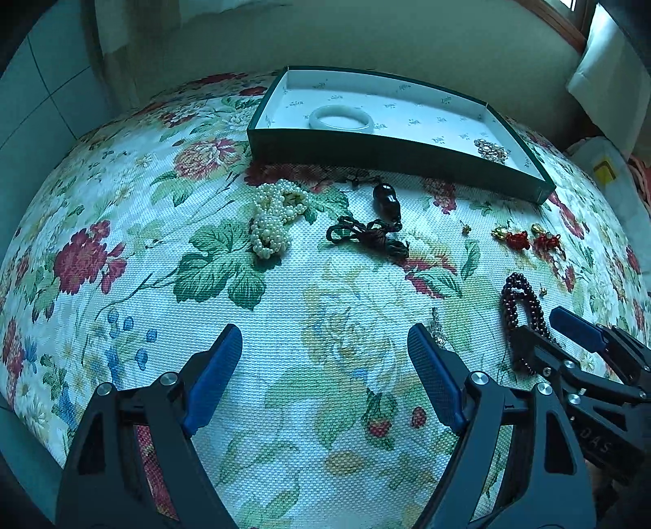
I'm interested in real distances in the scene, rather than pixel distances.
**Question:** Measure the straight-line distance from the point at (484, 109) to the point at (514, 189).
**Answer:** 0.21 m

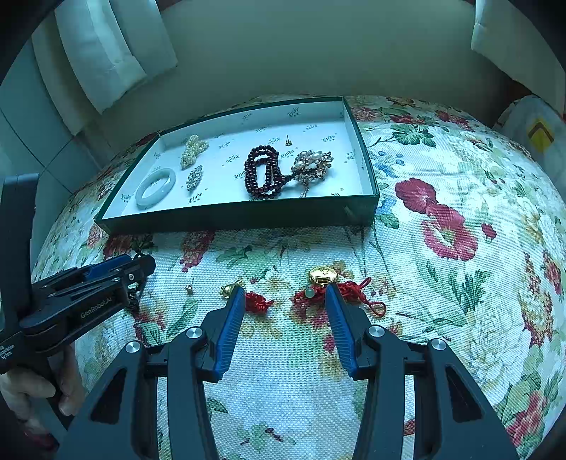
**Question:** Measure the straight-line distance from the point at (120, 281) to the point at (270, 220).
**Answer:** 0.12 m

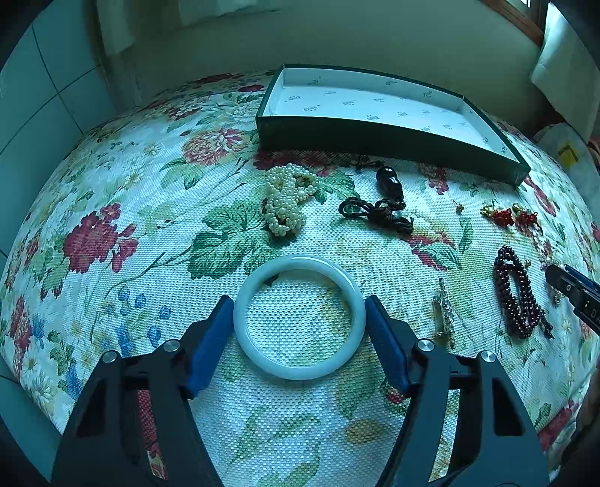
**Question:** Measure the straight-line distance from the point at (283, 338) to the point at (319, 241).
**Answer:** 0.07 m

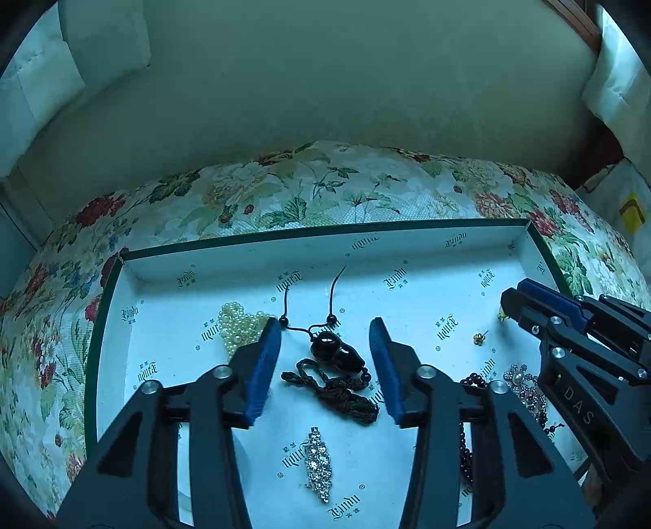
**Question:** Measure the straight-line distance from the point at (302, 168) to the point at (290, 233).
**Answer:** 0.12 m

